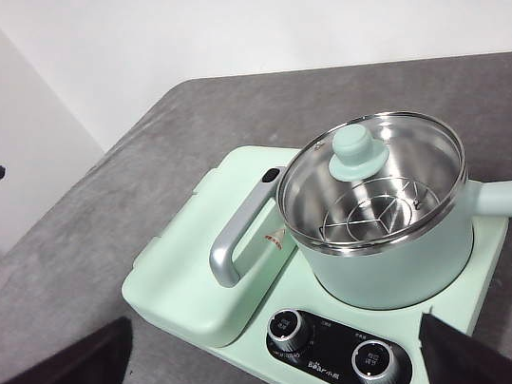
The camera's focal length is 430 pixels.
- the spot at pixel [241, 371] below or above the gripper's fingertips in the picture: Below.
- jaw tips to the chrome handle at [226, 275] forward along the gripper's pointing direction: 256 millimeters.
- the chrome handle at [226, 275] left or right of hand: Left.
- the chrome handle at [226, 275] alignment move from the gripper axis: Left 47 millimeters, then down 117 millimeters.
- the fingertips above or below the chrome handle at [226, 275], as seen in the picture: Below.
